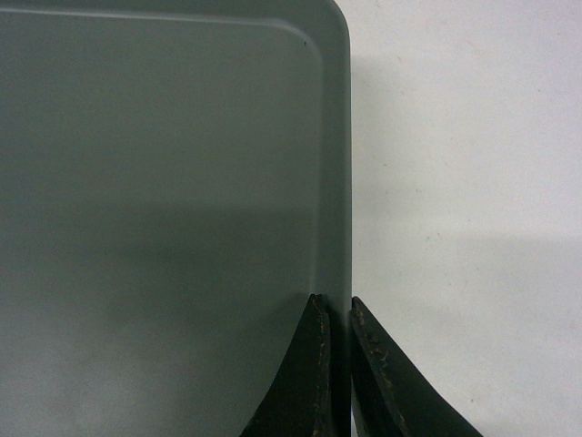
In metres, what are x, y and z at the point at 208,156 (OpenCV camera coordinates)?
(-0.030, -0.024, 0.126)

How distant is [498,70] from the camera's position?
0.677 ft

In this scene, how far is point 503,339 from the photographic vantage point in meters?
0.149

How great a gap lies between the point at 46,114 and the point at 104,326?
0.267 ft

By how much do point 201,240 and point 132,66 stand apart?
78 millimetres

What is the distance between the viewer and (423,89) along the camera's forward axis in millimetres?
199

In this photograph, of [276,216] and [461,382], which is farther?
[461,382]

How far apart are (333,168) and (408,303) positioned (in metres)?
0.070

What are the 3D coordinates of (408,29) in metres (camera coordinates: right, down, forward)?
(0.066, -0.115, 0.214)

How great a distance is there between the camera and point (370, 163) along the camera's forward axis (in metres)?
0.178

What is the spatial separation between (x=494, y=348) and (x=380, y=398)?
106 mm

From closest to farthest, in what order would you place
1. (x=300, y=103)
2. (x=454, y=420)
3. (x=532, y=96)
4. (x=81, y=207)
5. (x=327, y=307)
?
(x=454, y=420)
(x=327, y=307)
(x=81, y=207)
(x=300, y=103)
(x=532, y=96)

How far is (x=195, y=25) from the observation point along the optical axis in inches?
5.69

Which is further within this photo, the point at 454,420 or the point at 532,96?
the point at 532,96

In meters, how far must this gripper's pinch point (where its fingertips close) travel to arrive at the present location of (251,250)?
0.031

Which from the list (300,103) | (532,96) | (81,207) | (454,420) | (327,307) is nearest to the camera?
(454,420)

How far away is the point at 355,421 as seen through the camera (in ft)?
0.278

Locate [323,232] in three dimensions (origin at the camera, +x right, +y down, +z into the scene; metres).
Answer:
(0.008, 0.002, 0.115)

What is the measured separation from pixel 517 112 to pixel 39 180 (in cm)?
22.3

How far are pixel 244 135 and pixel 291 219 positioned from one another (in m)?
0.036

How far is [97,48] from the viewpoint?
0.142 m

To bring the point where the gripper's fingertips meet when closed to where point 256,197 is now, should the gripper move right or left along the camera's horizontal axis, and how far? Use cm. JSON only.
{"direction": "left", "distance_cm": 2.2}

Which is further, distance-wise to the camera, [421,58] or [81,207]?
[421,58]

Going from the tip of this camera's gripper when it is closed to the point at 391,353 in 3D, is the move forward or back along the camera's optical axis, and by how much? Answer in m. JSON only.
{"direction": "back", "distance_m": 0.025}

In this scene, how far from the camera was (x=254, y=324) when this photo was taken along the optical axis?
0.105 metres

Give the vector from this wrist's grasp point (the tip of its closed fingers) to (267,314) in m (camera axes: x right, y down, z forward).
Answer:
(-0.017, 0.003, 0.005)

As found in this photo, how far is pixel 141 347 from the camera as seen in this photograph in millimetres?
101
